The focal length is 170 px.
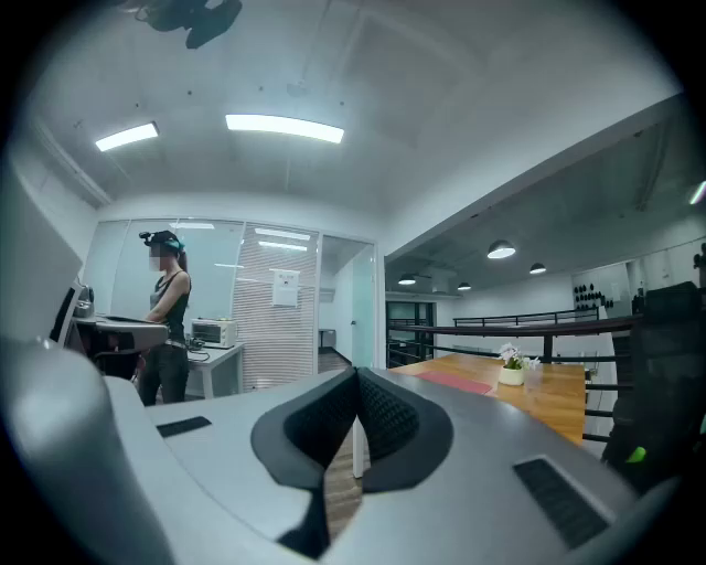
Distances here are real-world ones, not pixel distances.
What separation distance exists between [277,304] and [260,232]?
108.7 cm

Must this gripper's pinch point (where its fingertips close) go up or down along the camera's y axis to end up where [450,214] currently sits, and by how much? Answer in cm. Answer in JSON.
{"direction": "up", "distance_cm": 83.8}

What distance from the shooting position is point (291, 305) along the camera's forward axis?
2186 millimetres

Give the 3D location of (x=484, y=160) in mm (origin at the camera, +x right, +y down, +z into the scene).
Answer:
(1250, -1230, 1168)

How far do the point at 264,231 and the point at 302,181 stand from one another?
1.16 meters

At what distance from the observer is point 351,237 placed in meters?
2.71

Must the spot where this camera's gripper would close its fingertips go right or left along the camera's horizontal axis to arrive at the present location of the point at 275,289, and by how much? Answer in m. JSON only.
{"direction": "left", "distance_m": 1.115}

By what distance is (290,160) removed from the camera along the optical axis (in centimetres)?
186.2

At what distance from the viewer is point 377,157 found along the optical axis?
238.2 cm

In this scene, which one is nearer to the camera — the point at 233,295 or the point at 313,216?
the point at 233,295

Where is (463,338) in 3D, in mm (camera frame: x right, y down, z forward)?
(5447, 2699, 7514)

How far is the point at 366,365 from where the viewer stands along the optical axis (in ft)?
8.90

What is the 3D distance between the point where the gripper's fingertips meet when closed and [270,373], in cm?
241.0

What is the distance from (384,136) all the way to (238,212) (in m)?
2.50

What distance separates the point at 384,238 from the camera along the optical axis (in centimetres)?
294.1

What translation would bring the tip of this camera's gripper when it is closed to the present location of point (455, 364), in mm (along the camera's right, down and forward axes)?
(697, 508, 914)

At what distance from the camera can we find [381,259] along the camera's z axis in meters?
2.83

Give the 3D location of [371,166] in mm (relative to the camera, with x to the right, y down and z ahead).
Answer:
(241, -2115, 2576)

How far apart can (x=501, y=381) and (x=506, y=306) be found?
24.708 feet

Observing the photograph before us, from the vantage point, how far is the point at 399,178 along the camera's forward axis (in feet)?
8.53

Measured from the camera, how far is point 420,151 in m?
2.06

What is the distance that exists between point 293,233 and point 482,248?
5850 mm

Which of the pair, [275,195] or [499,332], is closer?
[499,332]

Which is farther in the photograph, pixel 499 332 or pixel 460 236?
pixel 460 236

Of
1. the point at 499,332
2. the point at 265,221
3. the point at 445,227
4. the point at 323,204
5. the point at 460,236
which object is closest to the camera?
the point at 499,332

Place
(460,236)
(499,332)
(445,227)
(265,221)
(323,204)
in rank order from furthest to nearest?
(460,236) → (323,204) → (265,221) → (445,227) → (499,332)

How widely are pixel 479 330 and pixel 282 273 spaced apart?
2.43 metres
